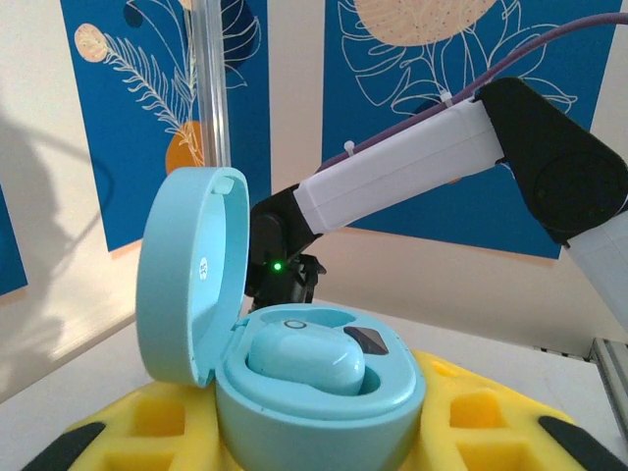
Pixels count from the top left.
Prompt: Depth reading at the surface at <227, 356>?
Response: About 7.4 centimeters

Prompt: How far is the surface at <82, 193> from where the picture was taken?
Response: About 56.5 centimeters

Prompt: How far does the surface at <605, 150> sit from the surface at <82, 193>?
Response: About 61.9 centimeters

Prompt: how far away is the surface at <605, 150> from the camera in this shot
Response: About 25.0 centimeters

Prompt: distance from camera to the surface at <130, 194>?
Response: About 64.6 centimeters

